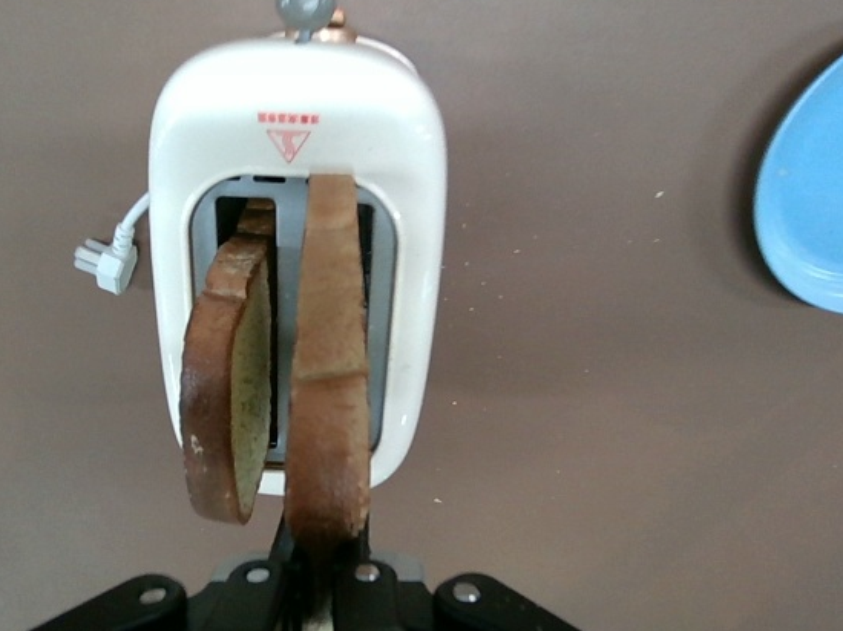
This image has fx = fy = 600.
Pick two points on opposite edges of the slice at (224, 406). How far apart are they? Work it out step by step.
Real size ≈ 11.1 cm
Edge pixels: (222, 519), (228, 240)
Size in the image = sqrt((228 - 222)^2 + (519 - 240)^2) = 279 px
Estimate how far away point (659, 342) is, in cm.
45.6
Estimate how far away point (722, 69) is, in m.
0.376
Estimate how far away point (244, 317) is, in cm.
21.8
